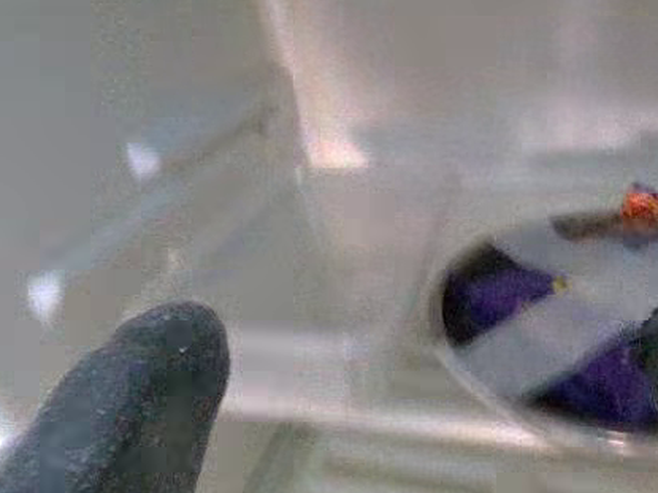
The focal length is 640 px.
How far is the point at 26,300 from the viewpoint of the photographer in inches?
11.17

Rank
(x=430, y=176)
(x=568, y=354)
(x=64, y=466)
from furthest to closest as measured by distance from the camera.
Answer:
1. (x=430, y=176)
2. (x=568, y=354)
3. (x=64, y=466)

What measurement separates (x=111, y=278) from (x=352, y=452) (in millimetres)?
196

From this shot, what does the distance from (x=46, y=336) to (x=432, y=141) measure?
272 millimetres

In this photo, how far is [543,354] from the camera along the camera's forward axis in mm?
203

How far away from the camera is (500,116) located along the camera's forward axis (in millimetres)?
416

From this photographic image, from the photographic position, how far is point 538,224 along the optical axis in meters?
0.273

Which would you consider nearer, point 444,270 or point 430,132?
point 444,270

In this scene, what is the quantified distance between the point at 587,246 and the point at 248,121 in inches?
9.79

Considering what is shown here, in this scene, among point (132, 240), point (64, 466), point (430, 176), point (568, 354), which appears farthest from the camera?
point (430, 176)

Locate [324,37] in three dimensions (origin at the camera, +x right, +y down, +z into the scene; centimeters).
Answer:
(-0.2, -14.2, 44.5)

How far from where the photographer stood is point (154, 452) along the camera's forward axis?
7.2 cm

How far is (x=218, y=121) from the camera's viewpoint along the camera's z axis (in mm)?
398

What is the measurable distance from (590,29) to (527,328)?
0.235 m

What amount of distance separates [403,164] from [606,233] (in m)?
0.217

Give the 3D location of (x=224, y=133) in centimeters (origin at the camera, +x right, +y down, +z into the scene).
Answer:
(-6.3, -6.8, 40.3)

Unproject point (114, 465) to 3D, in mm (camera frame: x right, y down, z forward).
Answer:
(-21, 22, 63)

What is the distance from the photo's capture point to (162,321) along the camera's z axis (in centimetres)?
8.8

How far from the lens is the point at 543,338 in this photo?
0.209 metres

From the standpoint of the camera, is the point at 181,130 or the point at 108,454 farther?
the point at 181,130

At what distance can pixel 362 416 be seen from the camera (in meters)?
0.227

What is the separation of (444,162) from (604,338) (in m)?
0.257

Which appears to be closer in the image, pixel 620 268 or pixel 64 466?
pixel 64 466
